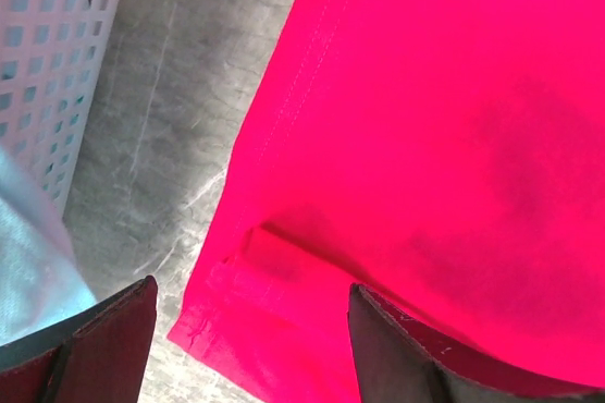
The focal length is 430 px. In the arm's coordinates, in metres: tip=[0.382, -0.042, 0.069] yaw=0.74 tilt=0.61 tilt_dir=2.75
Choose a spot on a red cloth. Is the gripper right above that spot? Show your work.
Red cloth: at (426, 156)
Spot straight below the gripper: (288, 244)
Error right in the image ≈ 0.055 m
Error up in the image ≈ 0.042 m
Image right, in the arm's axes = (cos(yaw), sin(yaw)) = (cos(0.74), sin(0.74)) = (0.738, 0.674)
Image up, in the arm's axes = (-sin(yaw), cos(yaw)) = (-0.674, 0.738)
Move = error right * image right + error up * image up = 0.055 * (0.738, 0.674) + 0.042 * (-0.674, 0.738) = (0.012, 0.068) m
Target = tip + move = (0.382, -0.042) + (0.012, 0.068) = (0.394, 0.026) m
Length of the move = sqrt(0.012^2 + 0.068^2) = 0.069 m
Lined up (within 0.02 m)? 0.069 >= 0.02, so no
